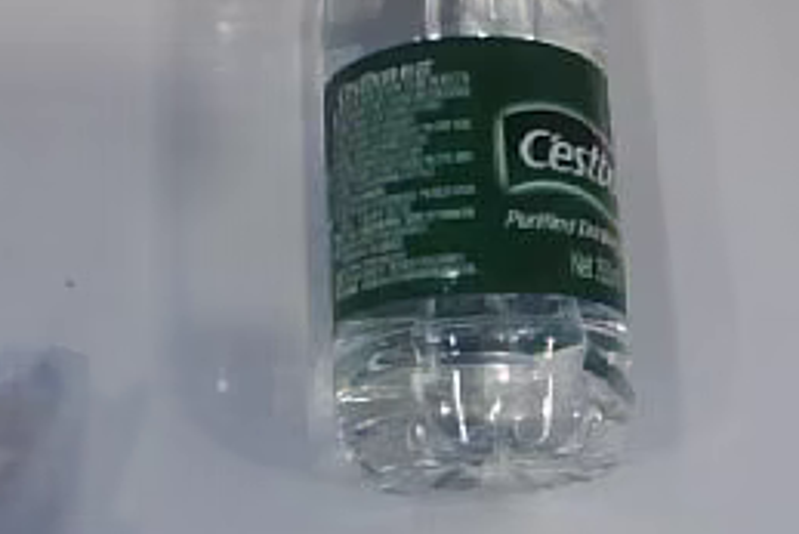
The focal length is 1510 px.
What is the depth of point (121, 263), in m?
0.336
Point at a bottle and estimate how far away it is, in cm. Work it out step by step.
Position in the image: (476, 248)
Edges: (326, 94), (606, 83)
Size in the image = √((606 − 326)² + (94 − 83)²) = 280 px
True size ≈ 5.7 cm
Distance from the camera = focal length × true size / size in the image = 1510 × 5.7 / 280 = 30.7 cm
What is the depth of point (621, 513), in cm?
33.4
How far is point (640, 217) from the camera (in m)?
0.353
